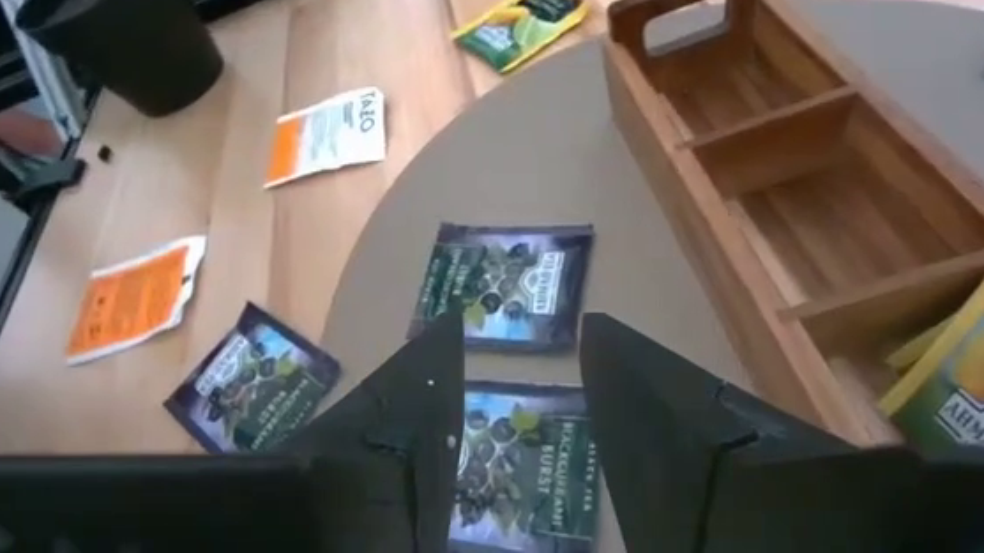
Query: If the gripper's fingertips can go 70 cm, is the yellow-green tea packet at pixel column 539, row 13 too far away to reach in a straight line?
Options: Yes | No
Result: No
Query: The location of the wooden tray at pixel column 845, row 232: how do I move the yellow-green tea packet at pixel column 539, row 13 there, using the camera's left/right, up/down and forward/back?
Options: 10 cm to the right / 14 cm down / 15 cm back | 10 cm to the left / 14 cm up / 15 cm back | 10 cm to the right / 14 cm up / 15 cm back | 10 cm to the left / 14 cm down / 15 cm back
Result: 10 cm to the right / 14 cm down / 15 cm back
